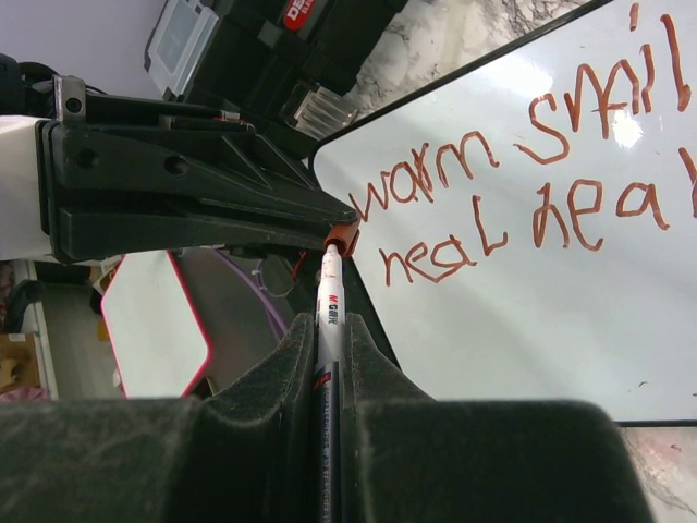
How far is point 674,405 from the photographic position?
0.310 metres

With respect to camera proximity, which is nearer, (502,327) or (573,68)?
(573,68)

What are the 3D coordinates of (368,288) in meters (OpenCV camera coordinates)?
(0.016, 0.023, 0.399)

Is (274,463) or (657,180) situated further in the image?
(657,180)

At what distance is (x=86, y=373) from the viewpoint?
212.3 centimetres

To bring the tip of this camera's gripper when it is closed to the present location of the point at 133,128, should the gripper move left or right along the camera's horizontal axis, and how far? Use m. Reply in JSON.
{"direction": "left", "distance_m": 0.088}

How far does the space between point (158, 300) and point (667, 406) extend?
0.820 m

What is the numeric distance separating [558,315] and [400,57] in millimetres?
396

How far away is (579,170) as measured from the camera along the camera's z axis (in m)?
0.281

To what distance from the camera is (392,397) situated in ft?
0.250

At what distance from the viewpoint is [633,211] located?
0.903 ft

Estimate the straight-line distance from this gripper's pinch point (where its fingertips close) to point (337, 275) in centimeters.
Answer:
2.4

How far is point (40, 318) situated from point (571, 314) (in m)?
2.365

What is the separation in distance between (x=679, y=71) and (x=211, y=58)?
434 mm

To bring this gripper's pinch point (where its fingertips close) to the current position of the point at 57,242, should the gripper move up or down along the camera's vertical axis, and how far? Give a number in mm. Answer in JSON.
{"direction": "up", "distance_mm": 29}

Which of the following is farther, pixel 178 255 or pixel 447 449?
pixel 178 255

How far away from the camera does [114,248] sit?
0.613 ft

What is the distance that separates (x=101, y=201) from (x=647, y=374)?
14.39 inches

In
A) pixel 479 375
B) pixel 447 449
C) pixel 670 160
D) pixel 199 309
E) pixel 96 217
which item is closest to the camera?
pixel 447 449

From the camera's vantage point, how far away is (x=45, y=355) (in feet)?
6.238

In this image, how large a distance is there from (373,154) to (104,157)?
21.7 cm

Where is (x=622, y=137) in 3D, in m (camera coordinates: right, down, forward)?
(0.169, -0.078, 0.263)

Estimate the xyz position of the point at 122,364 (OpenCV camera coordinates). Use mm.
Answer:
(-495, 217, 917)

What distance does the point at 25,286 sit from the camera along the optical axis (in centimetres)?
209.1

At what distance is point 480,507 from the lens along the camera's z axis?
3.0cm

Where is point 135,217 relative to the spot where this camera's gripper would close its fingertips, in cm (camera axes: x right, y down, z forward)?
(-8.7, -4.0, 3.5)

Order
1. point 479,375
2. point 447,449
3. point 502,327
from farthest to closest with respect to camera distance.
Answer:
1. point 479,375
2. point 502,327
3. point 447,449
